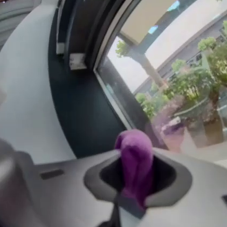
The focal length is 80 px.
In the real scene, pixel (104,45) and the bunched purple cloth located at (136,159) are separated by 9 in, point to point.
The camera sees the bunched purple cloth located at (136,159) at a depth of 3 in.
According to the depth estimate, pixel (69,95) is 7 in from the camera.
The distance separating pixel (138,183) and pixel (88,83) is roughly 9 in.
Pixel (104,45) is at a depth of 6 in.
